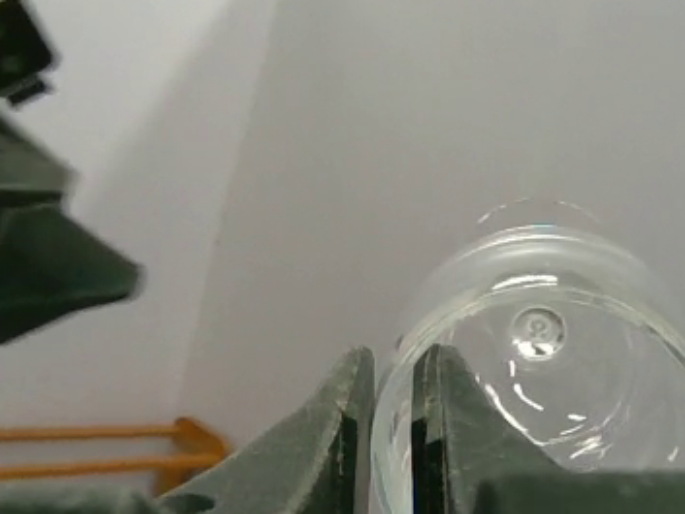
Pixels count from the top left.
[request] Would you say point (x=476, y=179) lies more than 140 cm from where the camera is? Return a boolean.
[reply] false
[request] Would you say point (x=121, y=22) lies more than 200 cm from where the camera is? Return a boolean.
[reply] false
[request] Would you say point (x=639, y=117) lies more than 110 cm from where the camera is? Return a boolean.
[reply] false
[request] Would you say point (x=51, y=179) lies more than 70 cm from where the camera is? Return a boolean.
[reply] false
